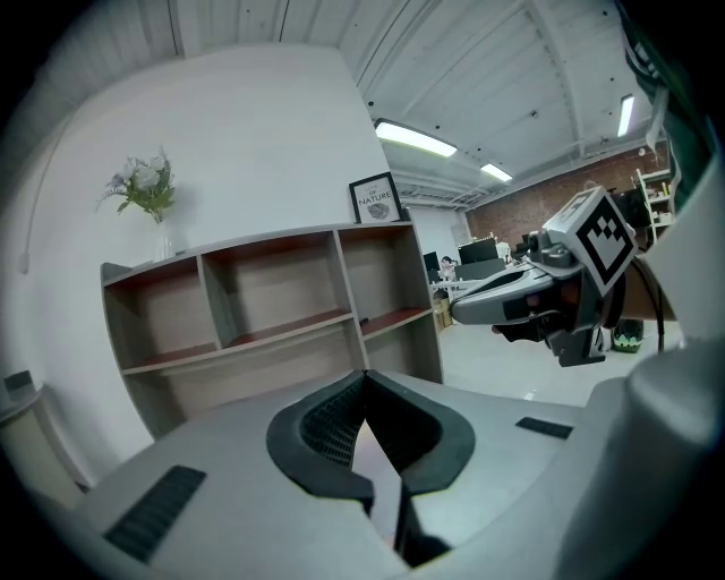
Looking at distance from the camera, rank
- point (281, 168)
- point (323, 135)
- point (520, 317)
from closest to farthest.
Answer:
point (520, 317) → point (281, 168) → point (323, 135)

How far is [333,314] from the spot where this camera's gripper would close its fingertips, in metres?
0.335

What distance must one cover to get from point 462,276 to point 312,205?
264.7 centimetres

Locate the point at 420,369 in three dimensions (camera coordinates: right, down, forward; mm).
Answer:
(225, 302, 599)

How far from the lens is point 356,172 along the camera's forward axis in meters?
0.557

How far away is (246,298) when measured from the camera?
16.29 inches

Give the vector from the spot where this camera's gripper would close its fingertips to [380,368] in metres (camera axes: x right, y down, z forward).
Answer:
(0.056, 0.218, 0.452)

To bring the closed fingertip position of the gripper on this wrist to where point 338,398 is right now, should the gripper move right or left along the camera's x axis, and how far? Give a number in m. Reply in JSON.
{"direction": "left", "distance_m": 0.020}

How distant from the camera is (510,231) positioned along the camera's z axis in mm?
3787

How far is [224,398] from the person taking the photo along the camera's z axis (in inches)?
14.37

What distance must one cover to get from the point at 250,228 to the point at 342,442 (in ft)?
1.717

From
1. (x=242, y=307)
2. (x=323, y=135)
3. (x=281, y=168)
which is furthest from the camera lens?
(x=323, y=135)

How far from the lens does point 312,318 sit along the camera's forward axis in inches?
17.22

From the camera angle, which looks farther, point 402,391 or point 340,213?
point 340,213

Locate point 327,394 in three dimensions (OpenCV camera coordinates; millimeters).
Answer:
(-17, 52, 78)

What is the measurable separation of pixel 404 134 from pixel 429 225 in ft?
10.237

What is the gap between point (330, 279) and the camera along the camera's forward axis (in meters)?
0.509

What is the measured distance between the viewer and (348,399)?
8.7 centimetres

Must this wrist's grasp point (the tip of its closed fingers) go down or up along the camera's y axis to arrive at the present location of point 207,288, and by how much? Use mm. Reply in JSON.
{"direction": "up", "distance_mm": 58}

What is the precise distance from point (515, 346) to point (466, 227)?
4.416 meters

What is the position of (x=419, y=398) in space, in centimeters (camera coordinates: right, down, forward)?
(2.8, 5.1, 7.2)

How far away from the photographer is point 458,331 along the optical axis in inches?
98.79

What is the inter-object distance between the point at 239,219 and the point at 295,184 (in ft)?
0.660

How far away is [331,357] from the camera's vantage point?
0.500m

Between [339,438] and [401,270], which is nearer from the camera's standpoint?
[339,438]

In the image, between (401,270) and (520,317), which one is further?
(401,270)

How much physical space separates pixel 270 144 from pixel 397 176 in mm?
2850
